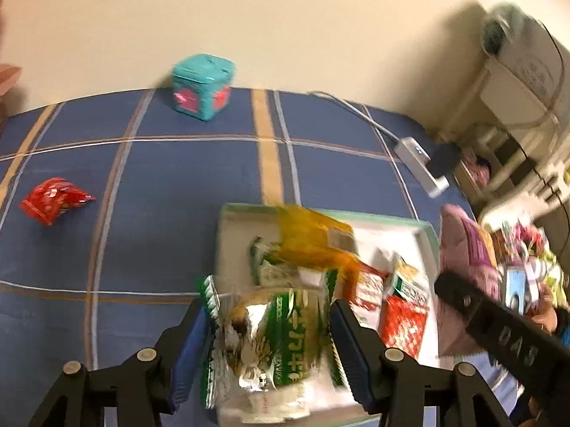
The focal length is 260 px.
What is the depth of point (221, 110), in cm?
38.8
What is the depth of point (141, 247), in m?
0.26
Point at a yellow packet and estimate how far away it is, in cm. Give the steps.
Pixel: (311, 235)
Endpoints: (309, 268), (321, 214)
Size in pixels = √((321 - 309)² + (268 - 214)²) = 55 px
Real size ≈ 5.2 cm
Distance = focal length × real size / size in pixels = 260 × 5.2 / 55 = 24.6 cm
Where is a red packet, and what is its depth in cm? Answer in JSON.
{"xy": [53, 199], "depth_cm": 22.1}
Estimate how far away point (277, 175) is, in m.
0.34
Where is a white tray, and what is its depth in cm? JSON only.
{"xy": [235, 222], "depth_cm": 28.9}
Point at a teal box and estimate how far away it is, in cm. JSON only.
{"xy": [203, 88], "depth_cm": 31.4}
